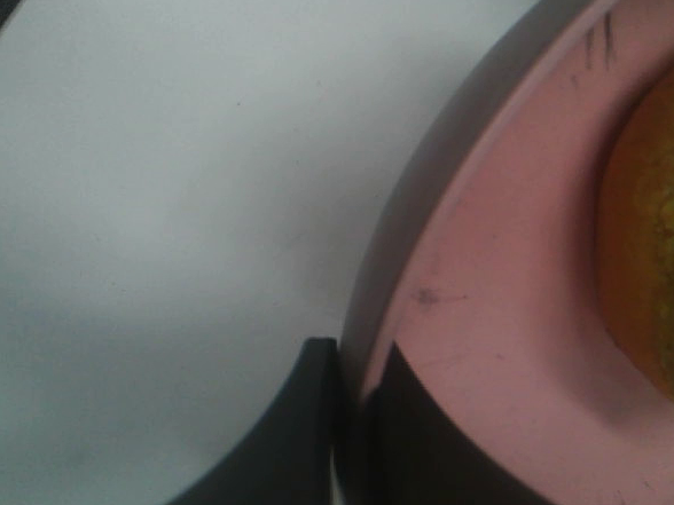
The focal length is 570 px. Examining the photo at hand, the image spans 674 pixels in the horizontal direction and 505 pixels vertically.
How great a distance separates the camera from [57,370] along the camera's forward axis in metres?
0.184

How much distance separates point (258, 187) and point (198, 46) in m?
0.049

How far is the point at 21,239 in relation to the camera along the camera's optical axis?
168 mm

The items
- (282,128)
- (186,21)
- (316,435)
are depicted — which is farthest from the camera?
(282,128)

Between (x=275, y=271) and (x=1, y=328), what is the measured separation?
86 mm

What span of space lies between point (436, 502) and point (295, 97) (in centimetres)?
15.2

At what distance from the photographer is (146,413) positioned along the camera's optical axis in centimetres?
20.3

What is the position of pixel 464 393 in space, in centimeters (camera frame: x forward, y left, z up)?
(12.0, -2.7, -2.9)

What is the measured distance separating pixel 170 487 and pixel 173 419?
0.093ft

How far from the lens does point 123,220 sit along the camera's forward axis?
0.589 feet

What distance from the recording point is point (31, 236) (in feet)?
0.554

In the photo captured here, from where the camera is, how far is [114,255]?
0.182 metres

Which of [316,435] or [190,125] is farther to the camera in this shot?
[190,125]

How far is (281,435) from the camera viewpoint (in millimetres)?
81

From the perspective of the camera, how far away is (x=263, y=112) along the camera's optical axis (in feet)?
0.616

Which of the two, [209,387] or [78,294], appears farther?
[209,387]

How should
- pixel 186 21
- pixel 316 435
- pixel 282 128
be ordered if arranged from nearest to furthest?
pixel 316 435
pixel 186 21
pixel 282 128

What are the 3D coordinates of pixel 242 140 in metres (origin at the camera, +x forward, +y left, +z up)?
(0.188, 0.031, 0.037)

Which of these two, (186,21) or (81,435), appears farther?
(81,435)

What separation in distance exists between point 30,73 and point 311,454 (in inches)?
5.31

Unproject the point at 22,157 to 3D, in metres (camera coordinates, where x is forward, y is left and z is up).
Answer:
(0.161, 0.087, 0.027)

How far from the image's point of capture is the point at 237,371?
216 millimetres

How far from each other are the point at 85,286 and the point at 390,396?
125mm
